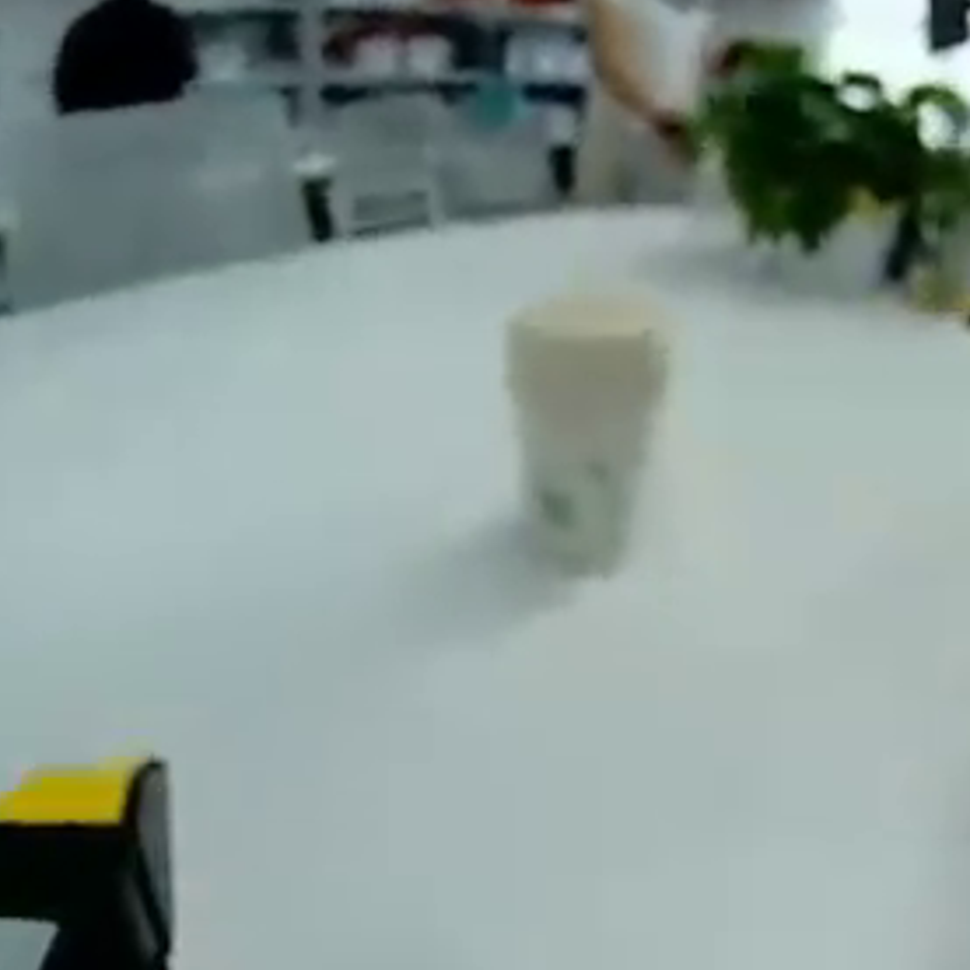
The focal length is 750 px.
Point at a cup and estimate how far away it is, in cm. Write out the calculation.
Position in the image: (586, 355)
Edge pixels: (520, 434), (653, 434)
Span in the image = 653 − 520 = 133 px
Physical span ≈ 5.7 cm
Distance from the camera = focal length × physical span ÷ span in the image = 750 × 5.7 ÷ 133 = 32.1 cm
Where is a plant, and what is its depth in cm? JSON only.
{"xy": [814, 148], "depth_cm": 74.2}
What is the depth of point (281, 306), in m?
0.755
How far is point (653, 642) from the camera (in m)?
0.295
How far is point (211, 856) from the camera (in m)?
0.189
